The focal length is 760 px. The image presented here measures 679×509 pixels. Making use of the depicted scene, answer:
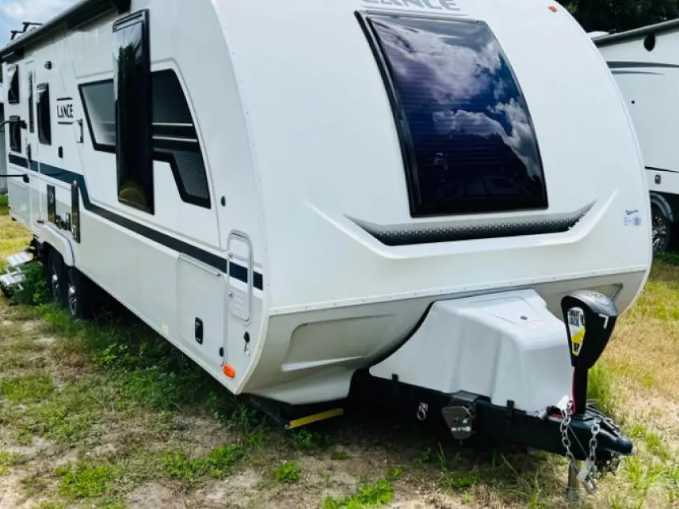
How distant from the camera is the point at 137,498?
354cm

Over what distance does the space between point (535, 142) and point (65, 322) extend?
169 inches

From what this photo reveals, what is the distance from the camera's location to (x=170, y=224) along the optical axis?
4140 mm

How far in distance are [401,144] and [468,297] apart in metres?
0.82

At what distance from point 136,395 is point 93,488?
1134mm

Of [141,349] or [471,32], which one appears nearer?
[471,32]

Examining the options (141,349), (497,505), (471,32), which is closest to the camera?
(497,505)

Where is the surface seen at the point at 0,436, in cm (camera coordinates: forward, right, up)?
(426, -191, -103)

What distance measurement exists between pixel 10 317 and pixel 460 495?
493 cm

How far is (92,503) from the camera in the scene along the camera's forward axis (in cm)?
349

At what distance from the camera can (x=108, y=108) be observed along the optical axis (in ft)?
16.4

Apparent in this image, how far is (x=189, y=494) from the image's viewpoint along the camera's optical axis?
3569 millimetres

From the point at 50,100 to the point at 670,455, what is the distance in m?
5.44

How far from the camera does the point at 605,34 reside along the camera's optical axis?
33.5ft

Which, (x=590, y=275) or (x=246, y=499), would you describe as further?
(x=590, y=275)

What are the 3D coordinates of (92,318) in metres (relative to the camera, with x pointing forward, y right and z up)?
(6.35, -2.08, -0.54)

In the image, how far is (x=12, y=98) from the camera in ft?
26.2

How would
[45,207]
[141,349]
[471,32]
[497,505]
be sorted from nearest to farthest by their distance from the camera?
[497,505] < [471,32] < [141,349] < [45,207]

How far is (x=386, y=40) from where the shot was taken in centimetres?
376

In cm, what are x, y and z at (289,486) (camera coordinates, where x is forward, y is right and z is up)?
(362, -24, -109)

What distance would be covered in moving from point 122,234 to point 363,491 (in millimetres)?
2366

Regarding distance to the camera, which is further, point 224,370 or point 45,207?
point 45,207

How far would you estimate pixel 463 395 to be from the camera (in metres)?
3.55
